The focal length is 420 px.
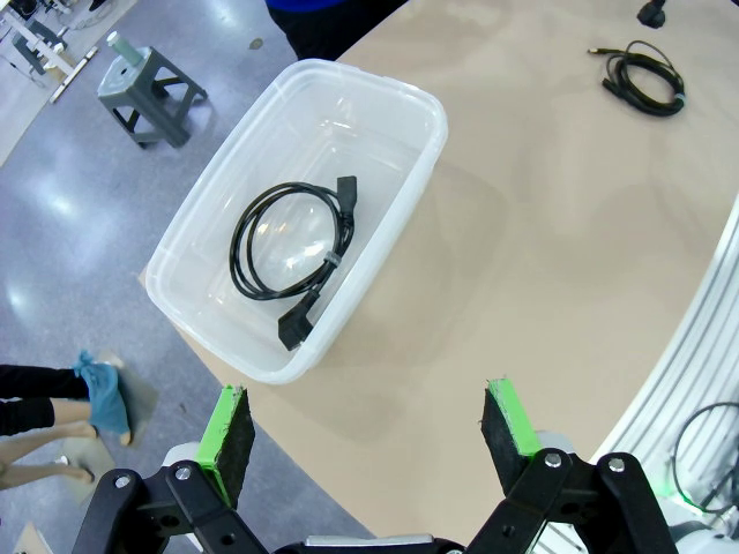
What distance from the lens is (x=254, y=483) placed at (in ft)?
4.396

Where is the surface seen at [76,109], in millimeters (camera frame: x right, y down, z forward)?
(-1901, -1151, 2092)

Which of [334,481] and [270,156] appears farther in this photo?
[270,156]

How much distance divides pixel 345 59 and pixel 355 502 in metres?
0.608

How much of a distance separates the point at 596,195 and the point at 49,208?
260.8 centimetres

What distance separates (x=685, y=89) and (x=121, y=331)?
199.7cm

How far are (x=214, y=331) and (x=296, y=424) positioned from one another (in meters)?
0.140

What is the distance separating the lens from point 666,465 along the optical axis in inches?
18.85

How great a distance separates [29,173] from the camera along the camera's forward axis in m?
2.063

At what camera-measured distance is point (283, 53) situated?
69.83 inches

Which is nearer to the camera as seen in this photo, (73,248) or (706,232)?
(706,232)

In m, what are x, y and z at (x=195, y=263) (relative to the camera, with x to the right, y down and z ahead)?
(-0.201, -0.025, 0.461)

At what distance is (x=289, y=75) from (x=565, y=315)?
0.420 m

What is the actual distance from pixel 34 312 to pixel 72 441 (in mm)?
756

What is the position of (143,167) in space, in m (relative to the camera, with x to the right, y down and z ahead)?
(-1.090, -0.570, 1.784)

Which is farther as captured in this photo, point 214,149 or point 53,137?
point 53,137

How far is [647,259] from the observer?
0.428 m

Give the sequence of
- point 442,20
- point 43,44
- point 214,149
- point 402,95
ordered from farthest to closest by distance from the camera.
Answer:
point 43,44, point 214,149, point 442,20, point 402,95

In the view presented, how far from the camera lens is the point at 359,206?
0.498 m

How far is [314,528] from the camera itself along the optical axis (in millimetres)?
1262

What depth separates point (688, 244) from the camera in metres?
0.420

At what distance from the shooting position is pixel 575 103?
1.613 ft

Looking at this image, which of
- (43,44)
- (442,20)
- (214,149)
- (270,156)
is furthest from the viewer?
(43,44)
